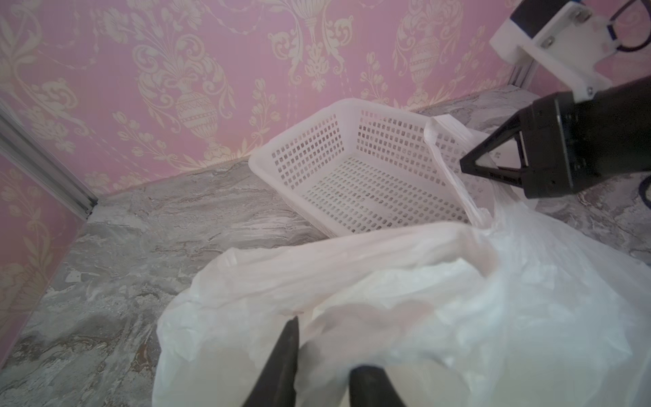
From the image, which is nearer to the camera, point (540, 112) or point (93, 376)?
point (540, 112)

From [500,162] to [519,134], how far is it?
46 millimetres

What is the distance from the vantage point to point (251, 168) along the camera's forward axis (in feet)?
1.162

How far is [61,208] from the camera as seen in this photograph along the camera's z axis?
507 mm

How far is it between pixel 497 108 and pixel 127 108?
33.65 inches

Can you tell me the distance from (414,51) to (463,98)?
0.670ft

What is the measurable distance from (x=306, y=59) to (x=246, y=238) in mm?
378

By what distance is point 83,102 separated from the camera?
44.4 cm

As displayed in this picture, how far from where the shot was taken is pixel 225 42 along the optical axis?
447 mm

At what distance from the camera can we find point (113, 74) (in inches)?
16.93

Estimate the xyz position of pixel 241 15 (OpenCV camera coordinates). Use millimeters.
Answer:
(-152, -322, 428)

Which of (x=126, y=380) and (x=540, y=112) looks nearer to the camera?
(x=540, y=112)

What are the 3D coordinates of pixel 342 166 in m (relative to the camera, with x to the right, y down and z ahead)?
(0.043, -0.068, 0.493)

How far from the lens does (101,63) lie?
41.7 centimetres

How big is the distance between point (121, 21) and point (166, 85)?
10.4cm

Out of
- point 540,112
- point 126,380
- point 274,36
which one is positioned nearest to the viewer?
point 540,112

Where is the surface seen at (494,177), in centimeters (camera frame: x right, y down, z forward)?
(16.6, -2.0, 22.2)

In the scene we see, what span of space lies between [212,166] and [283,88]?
24.8 centimetres

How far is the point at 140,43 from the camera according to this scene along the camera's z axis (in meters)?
0.414

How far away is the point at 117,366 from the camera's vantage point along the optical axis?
0.937ft

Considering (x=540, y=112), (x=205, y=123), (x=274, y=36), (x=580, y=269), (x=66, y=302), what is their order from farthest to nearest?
(x=205, y=123) → (x=274, y=36) → (x=66, y=302) → (x=540, y=112) → (x=580, y=269)

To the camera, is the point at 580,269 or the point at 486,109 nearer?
the point at 580,269

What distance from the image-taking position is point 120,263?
1.301 feet
